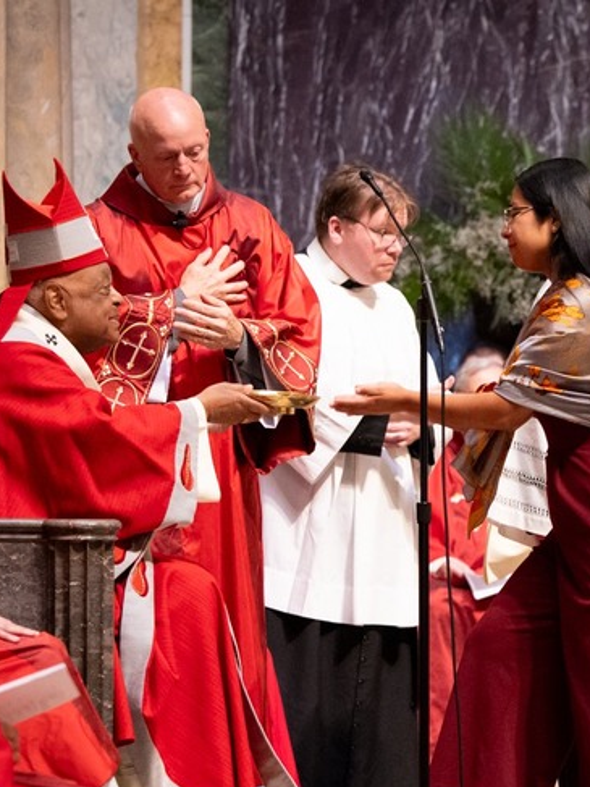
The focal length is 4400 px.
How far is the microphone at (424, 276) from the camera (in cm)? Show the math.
Opposite edges: (373, 172), (442, 355)
Physical size across the view ≈ 39.0 cm
Size in pixels = √((442 − 373)² + (355 − 172)²) = 196 px
Distance = focal length × physical size / size in pixels = 4400 × 39.0 / 196 = 875.5 cm
